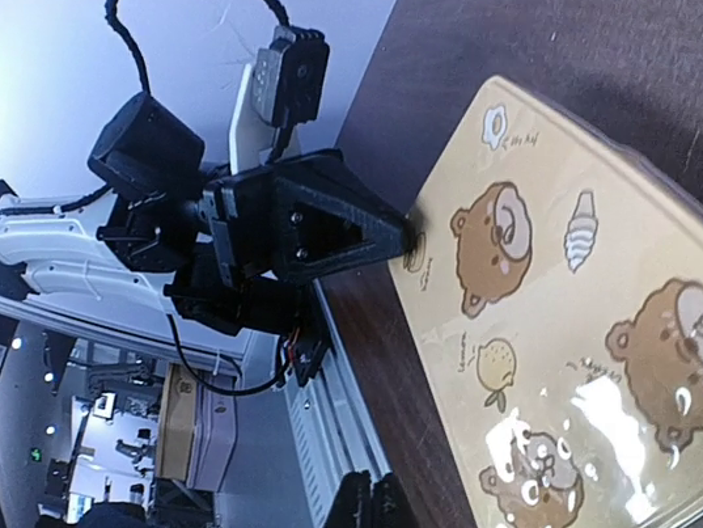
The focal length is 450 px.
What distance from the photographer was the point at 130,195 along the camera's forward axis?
29.4cm

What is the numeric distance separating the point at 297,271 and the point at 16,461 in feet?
15.714

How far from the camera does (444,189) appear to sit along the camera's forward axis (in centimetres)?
20.7

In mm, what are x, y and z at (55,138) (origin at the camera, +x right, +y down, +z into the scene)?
(-443, -183, 543)

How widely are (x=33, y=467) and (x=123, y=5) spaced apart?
4526 millimetres

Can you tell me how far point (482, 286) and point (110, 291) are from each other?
0.406 m

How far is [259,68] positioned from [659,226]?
200 mm

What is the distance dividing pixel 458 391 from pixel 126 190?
260 mm

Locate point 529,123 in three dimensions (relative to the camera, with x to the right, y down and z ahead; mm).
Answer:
(69, -54, 157)

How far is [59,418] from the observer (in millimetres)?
3514

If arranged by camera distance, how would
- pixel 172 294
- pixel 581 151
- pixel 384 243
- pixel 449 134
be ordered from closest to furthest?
1. pixel 581 151
2. pixel 384 243
3. pixel 449 134
4. pixel 172 294

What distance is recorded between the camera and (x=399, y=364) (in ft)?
0.988

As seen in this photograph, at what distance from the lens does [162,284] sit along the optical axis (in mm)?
420

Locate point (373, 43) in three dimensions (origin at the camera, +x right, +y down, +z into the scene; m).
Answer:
(0.030, -0.315, 0.584)

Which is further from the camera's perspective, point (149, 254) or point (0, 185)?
point (0, 185)

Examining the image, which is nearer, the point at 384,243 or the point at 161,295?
the point at 384,243

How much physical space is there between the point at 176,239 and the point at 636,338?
12.39 inches

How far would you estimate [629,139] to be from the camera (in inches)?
6.50

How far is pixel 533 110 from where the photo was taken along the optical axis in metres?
0.156

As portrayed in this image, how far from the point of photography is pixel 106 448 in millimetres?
3442

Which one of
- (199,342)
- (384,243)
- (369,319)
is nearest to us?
(384,243)

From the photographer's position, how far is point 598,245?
0.116 m

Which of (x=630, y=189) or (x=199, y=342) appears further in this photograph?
(x=199, y=342)
